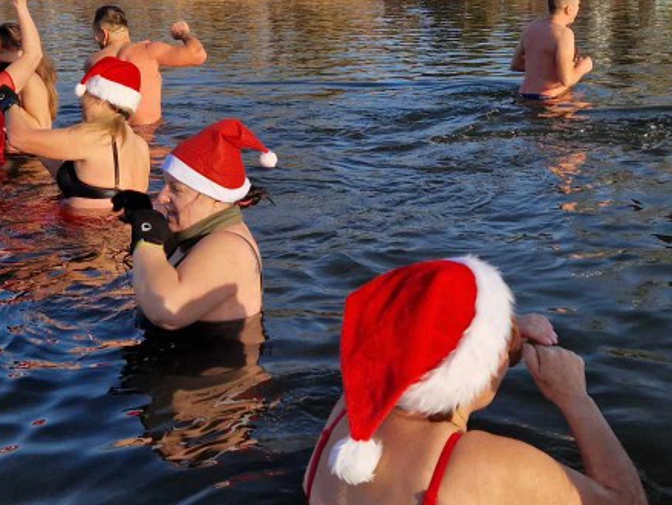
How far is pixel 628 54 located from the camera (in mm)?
15885

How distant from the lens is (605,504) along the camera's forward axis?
3028mm

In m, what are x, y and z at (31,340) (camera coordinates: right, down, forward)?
(-1.66, 0.47, 5.43)

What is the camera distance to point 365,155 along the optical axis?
378 inches

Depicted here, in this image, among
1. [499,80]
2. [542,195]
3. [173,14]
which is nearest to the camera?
[542,195]

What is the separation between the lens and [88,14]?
85.9 ft

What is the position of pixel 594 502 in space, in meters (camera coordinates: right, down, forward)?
(0.76, 0.73, 3.00)

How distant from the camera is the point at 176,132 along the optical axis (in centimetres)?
1097

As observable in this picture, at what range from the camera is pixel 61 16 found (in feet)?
86.1

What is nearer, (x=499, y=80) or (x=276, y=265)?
(x=276, y=265)

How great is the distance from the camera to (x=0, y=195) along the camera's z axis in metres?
8.42

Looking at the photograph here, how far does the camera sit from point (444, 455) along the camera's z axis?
2741 millimetres

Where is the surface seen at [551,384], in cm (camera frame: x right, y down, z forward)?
(63, 38, 291)

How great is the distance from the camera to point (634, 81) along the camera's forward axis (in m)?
13.1

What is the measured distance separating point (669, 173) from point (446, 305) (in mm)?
6141

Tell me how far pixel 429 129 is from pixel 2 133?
4.41 m

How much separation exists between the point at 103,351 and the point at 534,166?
189 inches

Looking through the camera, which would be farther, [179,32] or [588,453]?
[179,32]

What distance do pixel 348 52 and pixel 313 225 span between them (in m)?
10.6

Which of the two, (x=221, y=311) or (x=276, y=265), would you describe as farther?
(x=276, y=265)

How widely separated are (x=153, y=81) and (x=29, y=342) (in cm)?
568

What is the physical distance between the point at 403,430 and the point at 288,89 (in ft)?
37.5

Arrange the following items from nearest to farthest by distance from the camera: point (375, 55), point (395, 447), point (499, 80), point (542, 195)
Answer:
point (395, 447) < point (542, 195) < point (499, 80) < point (375, 55)
